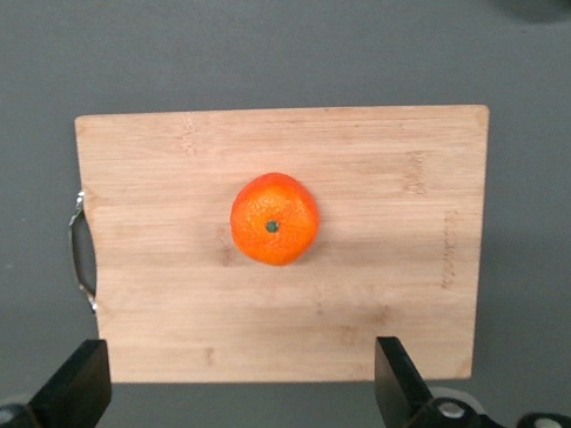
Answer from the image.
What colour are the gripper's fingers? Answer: Black
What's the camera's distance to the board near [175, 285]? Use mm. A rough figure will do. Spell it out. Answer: Three hundred ninety-one millimetres.
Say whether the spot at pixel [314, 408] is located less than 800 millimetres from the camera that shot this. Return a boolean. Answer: True
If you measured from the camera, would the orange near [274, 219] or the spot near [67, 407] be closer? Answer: The spot near [67, 407].
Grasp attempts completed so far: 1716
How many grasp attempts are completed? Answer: 1716 grasp attempts
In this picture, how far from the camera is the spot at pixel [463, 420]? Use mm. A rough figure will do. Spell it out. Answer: One hundred four millimetres.
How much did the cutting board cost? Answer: The photo can't show what the cutting board cost.
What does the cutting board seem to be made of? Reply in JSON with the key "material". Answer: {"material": "wood"}
